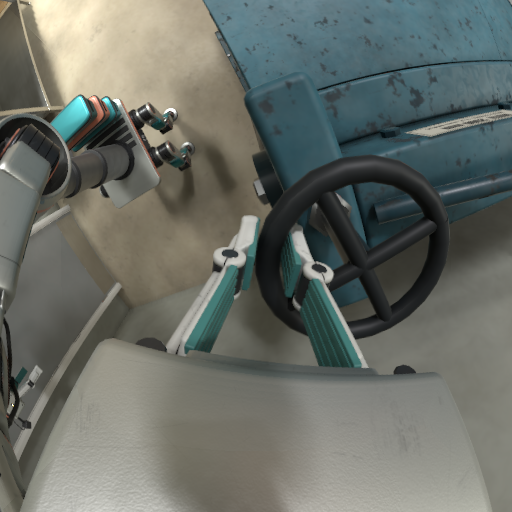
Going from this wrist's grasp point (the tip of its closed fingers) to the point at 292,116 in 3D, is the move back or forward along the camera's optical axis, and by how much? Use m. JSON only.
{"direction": "forward", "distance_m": 0.055}

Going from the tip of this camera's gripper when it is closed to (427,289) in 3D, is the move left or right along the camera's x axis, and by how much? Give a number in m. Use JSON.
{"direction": "right", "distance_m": 0.132}

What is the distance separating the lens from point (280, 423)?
40 mm

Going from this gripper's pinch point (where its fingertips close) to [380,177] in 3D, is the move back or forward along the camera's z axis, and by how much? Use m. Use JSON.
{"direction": "back", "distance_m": 0.040}

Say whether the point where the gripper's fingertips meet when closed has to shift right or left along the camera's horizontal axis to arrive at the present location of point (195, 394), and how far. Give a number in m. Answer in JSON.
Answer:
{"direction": "left", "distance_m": 0.022}

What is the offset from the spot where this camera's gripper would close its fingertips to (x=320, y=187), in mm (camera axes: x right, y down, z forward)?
(28, -32, -35)

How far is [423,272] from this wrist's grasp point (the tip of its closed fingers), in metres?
0.13

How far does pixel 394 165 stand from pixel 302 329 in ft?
0.46

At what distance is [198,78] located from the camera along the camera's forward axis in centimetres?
124.4

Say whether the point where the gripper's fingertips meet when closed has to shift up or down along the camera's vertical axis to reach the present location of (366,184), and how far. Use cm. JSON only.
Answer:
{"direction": "up", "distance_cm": 8.0}

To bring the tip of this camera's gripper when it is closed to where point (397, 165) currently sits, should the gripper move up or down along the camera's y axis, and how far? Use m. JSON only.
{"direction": "up", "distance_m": 0.048}

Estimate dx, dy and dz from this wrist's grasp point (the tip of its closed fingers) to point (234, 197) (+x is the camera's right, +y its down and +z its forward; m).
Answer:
(-0.154, -0.385, 1.461)

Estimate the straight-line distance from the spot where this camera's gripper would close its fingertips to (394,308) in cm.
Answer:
12.4

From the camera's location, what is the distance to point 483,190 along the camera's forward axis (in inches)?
8.22

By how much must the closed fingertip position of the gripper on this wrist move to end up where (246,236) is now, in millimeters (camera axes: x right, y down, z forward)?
(-15, -4, -24)

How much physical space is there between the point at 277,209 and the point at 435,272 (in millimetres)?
137

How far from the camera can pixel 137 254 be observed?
6.182ft

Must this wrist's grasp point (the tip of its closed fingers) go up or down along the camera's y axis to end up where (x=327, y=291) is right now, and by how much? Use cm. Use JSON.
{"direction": "down", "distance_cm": 2.5}

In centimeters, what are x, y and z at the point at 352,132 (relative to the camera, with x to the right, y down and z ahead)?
(15.7, -20.1, 35.0)

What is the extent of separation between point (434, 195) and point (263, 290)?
0.454 ft
